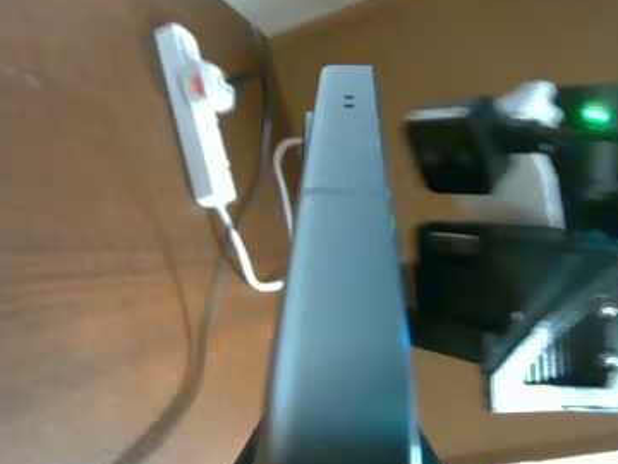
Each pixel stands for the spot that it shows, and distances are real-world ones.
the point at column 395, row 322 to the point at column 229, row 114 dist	72.7 cm
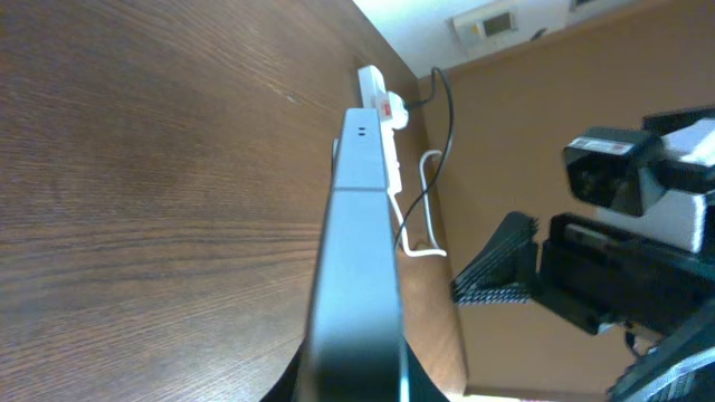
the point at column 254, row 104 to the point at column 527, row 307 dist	78.1 cm
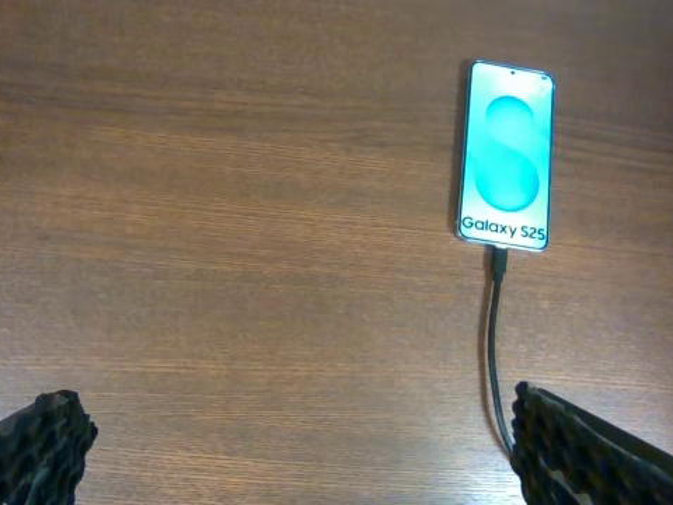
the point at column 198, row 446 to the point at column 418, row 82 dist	30.8 cm
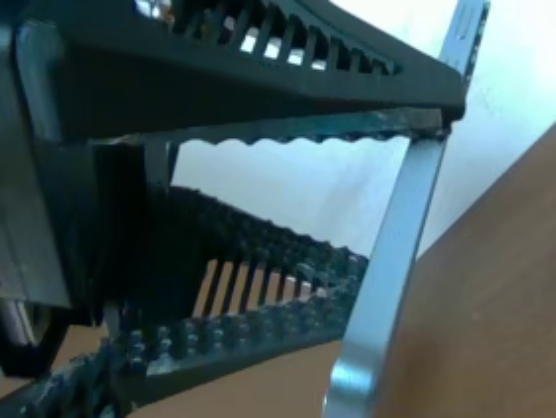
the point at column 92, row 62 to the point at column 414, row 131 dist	6.2 cm
